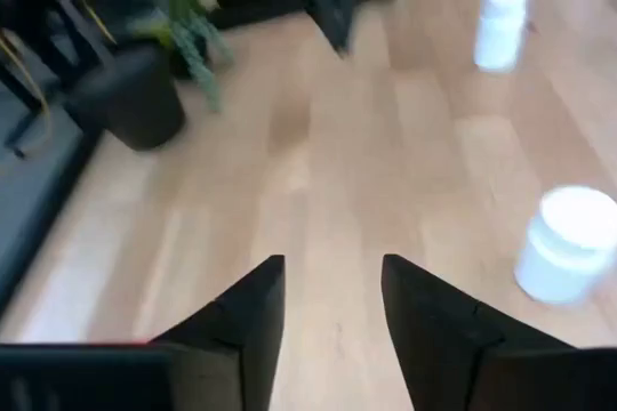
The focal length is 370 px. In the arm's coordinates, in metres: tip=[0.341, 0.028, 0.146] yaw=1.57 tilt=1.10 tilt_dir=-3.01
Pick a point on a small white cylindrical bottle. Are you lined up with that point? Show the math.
Small white cylindrical bottle: at (579, 228)
Spot straight below the gripper: (380, 405)
Offset right in the picture ≈ 0.112 m
Offset up in the picture ≈ 0.054 m
Picture right, in the arm's axes = (cos(yaw), sin(yaw)) = (cos(1.57), sin(1.57)) = (0.001, 1.000)
Picture up, in the arm's axes = (-sin(yaw), cos(yaw)) = (-1.000, 0.001)
Move = offset right × picture right + offset up × picture up = 0.112 × (0.001, 1.000) + 0.054 × (-1.000, 0.001) = (-0.054, 0.112) m
New position = tip + move = (0.341, 0.028) + (-0.054, 0.112) = (0.287, 0.140) m
Distance to move = √((-0.054)² + 0.112²) = 0.124 m
Lined up (within 0.02 m)? 0.124 ≥ 0.02, so no
